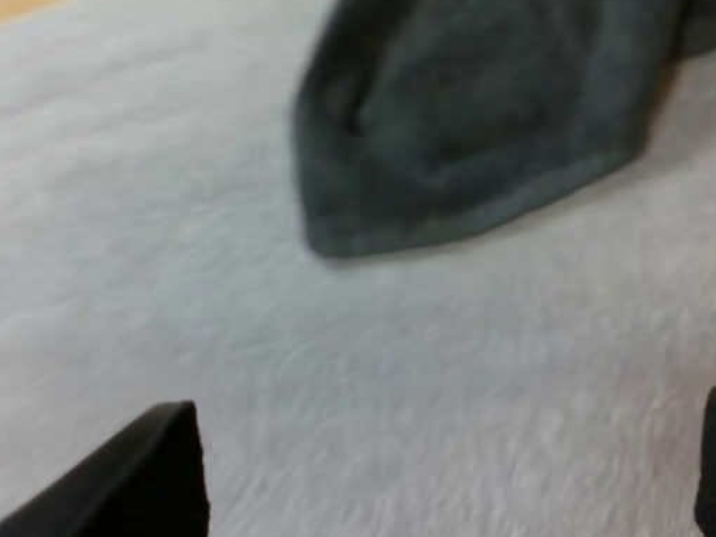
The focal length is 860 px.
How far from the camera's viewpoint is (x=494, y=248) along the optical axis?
1.160 feet

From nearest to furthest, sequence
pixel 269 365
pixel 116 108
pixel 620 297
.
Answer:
pixel 620 297 < pixel 269 365 < pixel 116 108

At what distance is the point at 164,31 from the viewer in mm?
528

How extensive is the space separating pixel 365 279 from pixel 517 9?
13.3cm

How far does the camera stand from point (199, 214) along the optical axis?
451mm

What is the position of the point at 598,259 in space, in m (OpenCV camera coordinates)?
(0.093, -0.004, 0.328)

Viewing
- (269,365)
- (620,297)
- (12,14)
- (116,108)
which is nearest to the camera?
(620,297)

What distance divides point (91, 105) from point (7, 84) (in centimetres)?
9.4

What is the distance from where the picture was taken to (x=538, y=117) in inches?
13.75

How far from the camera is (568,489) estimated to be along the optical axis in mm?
301

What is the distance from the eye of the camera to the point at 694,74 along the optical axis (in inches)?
13.27

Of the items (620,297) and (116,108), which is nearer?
(620,297)

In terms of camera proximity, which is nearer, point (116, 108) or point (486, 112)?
point (486, 112)

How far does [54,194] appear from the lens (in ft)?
1.703

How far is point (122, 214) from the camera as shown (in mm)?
482

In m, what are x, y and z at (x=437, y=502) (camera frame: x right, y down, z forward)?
(0.030, 0.088, 0.324)

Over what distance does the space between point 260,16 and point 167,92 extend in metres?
0.070

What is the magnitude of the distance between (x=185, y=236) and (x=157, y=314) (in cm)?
4.3

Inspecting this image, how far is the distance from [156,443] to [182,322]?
0.338 m

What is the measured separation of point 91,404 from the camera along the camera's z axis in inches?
17.19

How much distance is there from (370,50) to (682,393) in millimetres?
219

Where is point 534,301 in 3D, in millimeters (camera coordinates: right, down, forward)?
(69, 13, 335)
